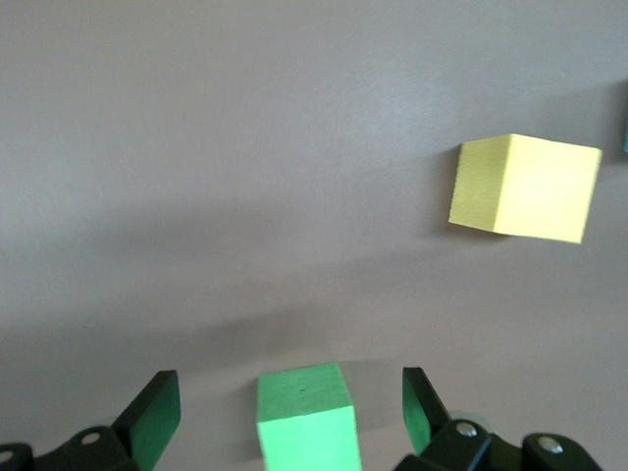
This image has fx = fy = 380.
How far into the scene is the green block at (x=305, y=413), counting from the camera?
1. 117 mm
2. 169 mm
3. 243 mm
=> 3
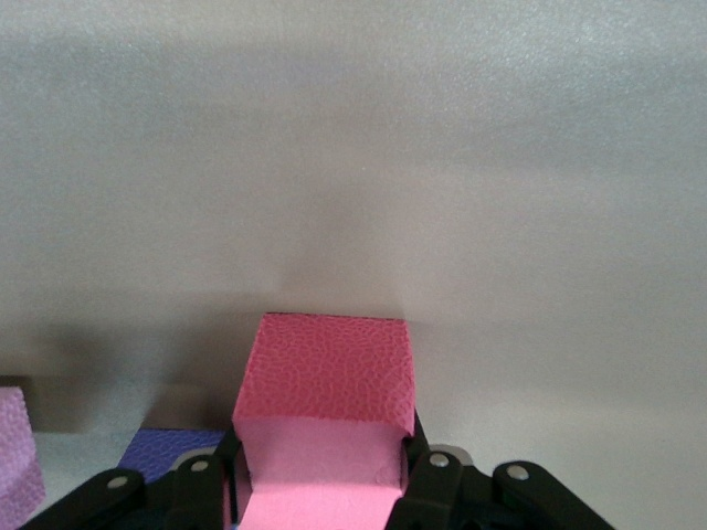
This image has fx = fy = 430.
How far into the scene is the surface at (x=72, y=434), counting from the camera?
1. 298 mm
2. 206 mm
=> 2
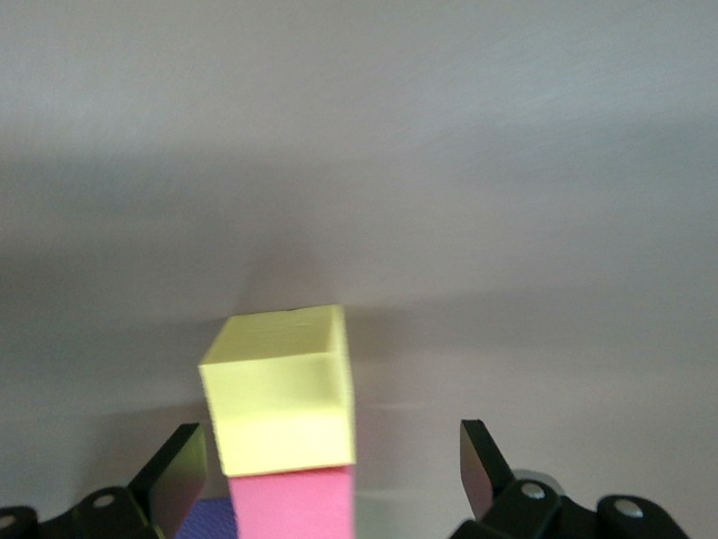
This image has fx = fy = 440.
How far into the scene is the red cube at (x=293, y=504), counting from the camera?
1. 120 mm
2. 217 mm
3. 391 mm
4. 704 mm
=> 2
